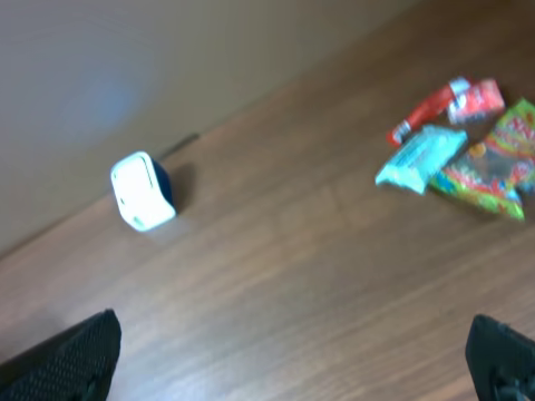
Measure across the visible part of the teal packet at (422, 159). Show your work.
Physical size ≈ 6.4 cm
Edge pixels: (404, 144), (437, 171)
Size in pixels = √((437 − 404)² + (171 − 144)²) = 43 px
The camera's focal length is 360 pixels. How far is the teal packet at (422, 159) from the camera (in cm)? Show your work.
Distance from the camera = focal length × physical size / size in pixels = 360 × 6.4 / 43 = 53.6 cm
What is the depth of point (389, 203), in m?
0.544
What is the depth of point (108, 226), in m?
0.754
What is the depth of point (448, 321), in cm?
43.6
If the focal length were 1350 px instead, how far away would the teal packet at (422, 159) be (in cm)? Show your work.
Distance from the camera = focal length × physical size / size in pixels = 1350 × 6.4 / 43 = 200.9 cm
